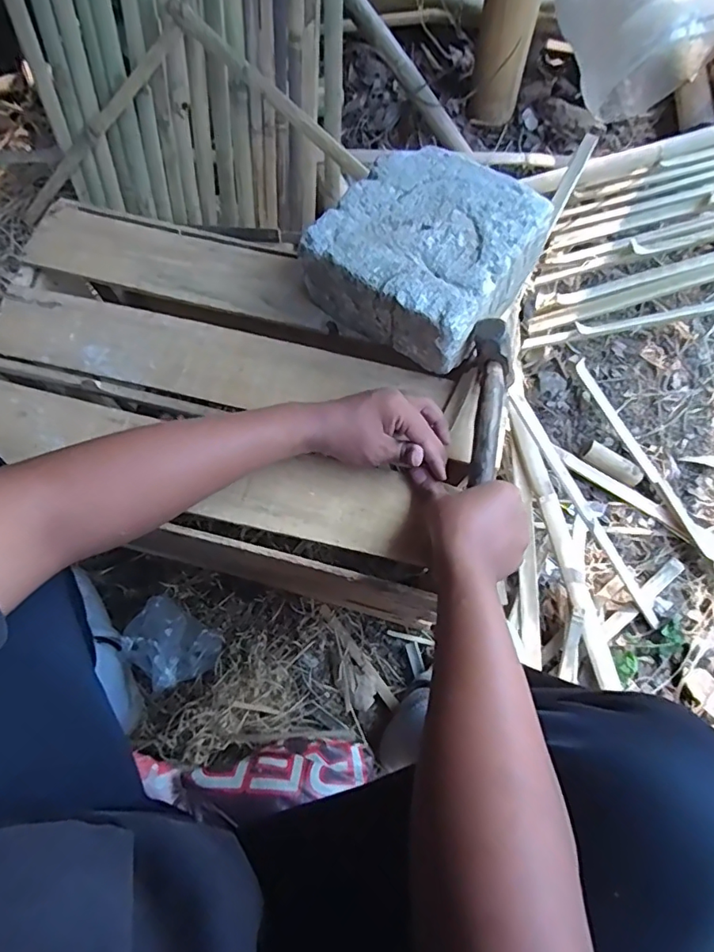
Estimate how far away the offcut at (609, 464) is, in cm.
90.2
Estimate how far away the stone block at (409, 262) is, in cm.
55.7
